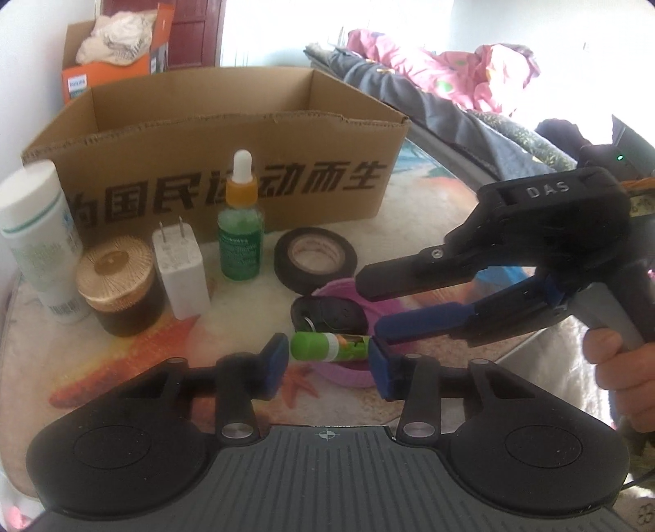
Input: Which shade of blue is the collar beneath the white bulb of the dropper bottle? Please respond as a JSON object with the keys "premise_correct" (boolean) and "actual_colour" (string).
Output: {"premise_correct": false, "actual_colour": "orange"}
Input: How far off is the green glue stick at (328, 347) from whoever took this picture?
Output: 0.146 m.
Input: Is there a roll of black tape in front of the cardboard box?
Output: Yes, a roll of black tape lies in front of the cardboard box.
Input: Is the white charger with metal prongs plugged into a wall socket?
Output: No, it is not.
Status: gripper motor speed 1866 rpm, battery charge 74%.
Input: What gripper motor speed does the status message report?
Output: 1866 rpm
